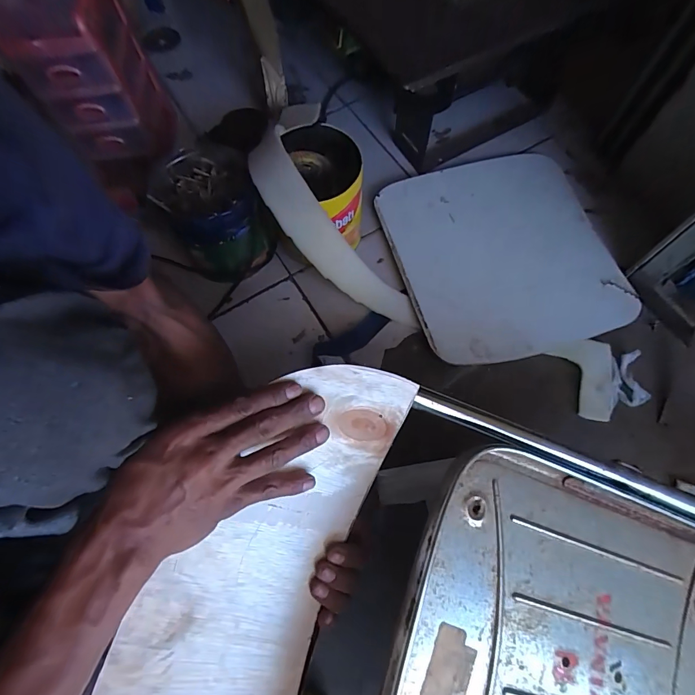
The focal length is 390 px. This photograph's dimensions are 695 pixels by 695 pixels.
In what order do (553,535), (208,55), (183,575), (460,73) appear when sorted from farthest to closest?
(208,55)
(460,73)
(553,535)
(183,575)

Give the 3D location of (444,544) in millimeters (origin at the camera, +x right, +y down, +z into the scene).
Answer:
(83, 168, 332)

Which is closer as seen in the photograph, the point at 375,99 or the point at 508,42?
the point at 508,42

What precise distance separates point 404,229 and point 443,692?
617mm

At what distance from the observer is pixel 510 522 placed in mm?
353

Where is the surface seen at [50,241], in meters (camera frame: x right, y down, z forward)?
(-0.159, -0.057, 0.208)

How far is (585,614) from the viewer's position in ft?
1.157

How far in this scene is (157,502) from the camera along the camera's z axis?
0.263m

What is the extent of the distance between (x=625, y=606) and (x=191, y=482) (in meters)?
0.412

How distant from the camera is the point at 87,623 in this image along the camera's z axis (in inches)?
9.34

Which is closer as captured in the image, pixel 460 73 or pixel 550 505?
pixel 550 505

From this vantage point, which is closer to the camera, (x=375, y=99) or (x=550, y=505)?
(x=550, y=505)

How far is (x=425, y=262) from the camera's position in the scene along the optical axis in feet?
2.252

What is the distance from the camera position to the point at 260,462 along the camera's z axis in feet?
0.967

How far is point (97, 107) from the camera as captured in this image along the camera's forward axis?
59.0cm

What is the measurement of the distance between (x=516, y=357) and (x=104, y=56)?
72.7 centimetres

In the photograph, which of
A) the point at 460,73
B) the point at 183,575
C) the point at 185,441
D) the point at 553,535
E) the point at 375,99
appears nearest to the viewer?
the point at 185,441

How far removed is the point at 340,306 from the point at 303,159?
0.742 ft

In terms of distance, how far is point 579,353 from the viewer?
613 mm

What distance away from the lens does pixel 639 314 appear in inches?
25.14

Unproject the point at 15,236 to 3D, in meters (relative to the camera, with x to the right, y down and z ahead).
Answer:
(-0.159, -0.053, 0.186)

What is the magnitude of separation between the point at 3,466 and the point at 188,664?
246mm
